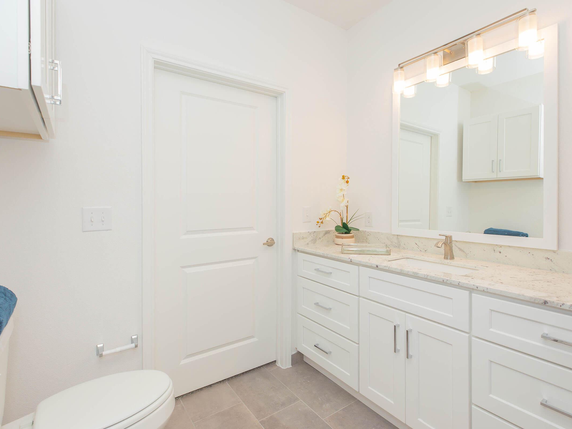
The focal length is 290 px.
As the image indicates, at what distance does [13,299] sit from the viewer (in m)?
1.07

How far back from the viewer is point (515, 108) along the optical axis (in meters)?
1.43

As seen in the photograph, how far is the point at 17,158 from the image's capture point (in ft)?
4.32

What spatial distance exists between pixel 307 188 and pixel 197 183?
803 mm

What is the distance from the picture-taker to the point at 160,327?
172cm

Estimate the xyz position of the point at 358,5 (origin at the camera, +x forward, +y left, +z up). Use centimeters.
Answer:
(212, -53, 153)

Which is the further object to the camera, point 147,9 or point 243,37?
point 243,37

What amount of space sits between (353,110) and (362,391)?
2005 millimetres

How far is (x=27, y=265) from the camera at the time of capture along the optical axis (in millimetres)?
1346

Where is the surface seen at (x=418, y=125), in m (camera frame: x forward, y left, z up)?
(1.90, -0.88, 0.59)

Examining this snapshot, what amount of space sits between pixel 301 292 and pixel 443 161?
4.16ft

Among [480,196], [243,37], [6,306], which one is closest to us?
[6,306]

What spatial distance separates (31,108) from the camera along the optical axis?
887mm

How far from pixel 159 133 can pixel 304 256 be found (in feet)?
3.91

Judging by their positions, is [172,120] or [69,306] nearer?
[69,306]

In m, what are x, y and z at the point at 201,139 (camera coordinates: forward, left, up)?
(1.84, 0.52, 0.46)

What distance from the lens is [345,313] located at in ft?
5.65

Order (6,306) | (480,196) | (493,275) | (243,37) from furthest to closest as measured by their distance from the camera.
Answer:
(243,37) > (480,196) > (493,275) > (6,306)

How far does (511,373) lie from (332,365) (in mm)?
1021

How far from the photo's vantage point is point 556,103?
51.4 inches

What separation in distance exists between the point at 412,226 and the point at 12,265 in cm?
213

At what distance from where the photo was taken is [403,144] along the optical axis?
1.99 metres
